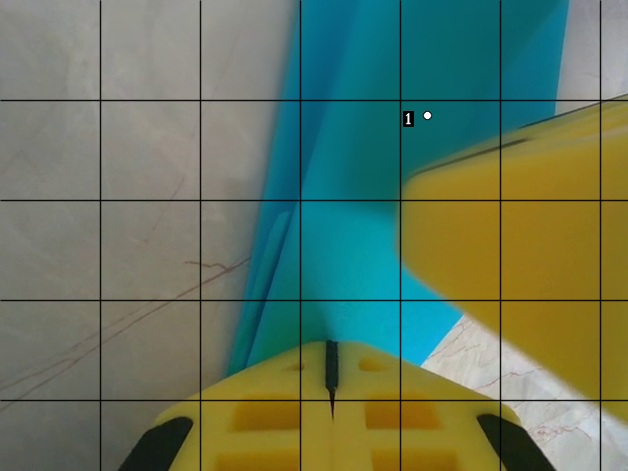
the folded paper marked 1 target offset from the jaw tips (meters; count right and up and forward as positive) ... [0.021, 0.045, 0.029]
